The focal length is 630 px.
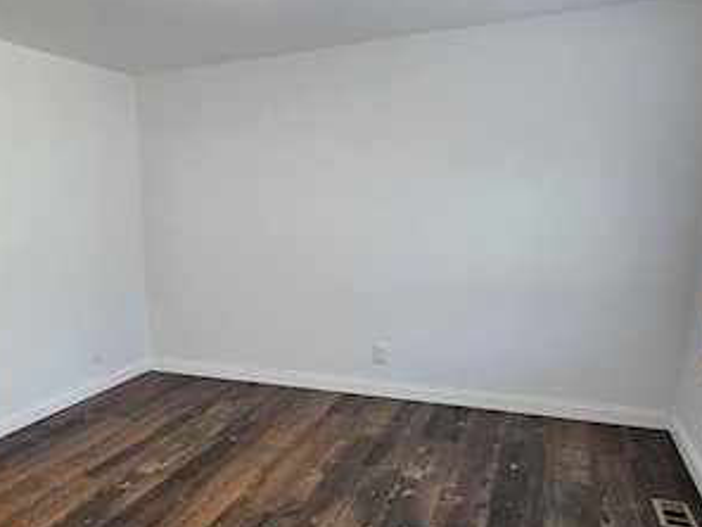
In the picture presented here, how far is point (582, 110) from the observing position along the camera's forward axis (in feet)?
13.8

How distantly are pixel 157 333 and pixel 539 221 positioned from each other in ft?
9.74

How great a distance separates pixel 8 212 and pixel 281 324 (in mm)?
2148

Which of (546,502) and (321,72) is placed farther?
(321,72)

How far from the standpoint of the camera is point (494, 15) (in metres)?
4.09

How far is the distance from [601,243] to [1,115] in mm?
3658

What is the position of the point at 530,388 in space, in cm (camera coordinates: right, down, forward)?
(111, 86, 442)

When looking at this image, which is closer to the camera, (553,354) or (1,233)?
(1,233)

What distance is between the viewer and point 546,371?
4391 millimetres

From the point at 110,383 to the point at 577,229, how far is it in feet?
11.0

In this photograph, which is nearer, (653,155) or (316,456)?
(316,456)

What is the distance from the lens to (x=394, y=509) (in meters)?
2.93

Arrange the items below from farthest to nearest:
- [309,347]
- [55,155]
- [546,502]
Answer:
1. [309,347]
2. [55,155]
3. [546,502]

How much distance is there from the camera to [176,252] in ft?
16.4

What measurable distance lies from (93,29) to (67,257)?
1.47 meters

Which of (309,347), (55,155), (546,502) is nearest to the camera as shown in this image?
(546,502)

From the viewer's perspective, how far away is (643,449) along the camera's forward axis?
3.89m

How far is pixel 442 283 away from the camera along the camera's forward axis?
450 centimetres

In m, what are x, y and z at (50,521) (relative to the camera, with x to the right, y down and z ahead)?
(-1.37, 1.18, 2.53)

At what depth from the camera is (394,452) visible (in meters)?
3.62

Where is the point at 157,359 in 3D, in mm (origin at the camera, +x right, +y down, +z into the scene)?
(-1679, 829, 5161)

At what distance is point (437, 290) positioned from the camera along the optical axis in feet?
14.8

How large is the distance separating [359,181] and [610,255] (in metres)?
1.59
